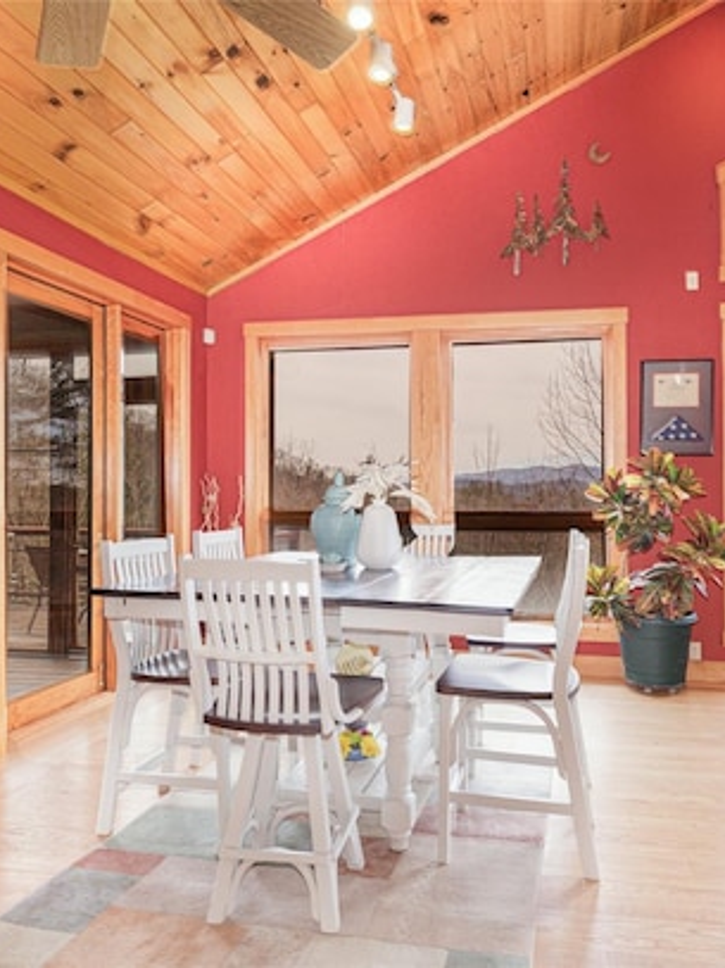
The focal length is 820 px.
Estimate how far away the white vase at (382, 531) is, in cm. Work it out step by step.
Edge pixels: (384, 501), (376, 571)
Actual size: about 28.3 cm
Apparent size = sqrt((384 - 376)^2 + (571 - 501)^2) = 70 px
Distance = focal length * actual size / apparent size = 820 * 28.3 / 70 = 331.5 cm
